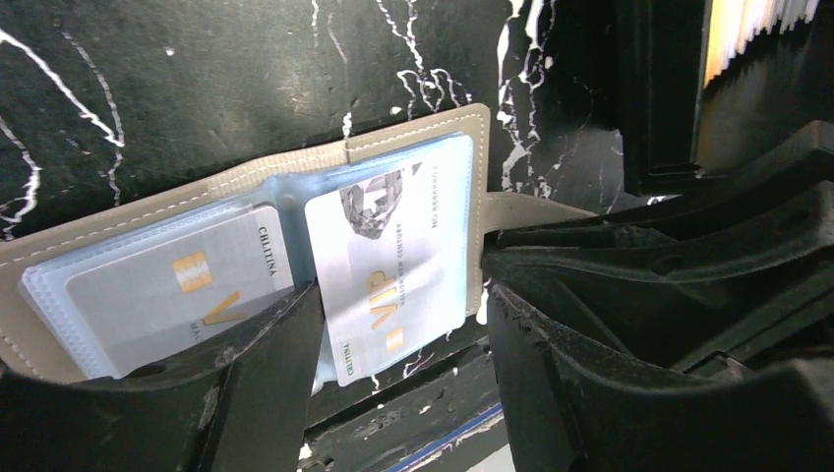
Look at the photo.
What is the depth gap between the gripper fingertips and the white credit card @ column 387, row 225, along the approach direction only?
1.8 cm
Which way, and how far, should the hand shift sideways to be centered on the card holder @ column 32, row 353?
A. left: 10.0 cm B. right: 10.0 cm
A
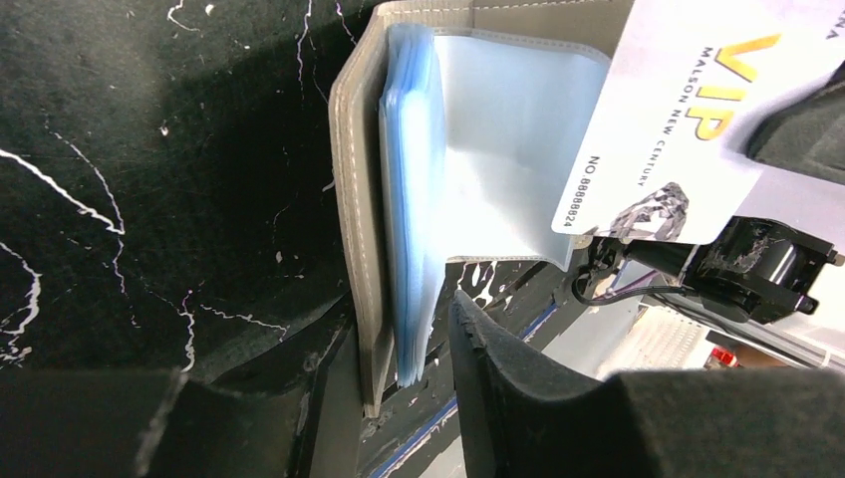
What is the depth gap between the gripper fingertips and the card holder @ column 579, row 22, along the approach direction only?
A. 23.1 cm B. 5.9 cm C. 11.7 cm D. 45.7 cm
B
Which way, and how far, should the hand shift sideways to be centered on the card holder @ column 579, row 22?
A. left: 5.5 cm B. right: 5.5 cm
B
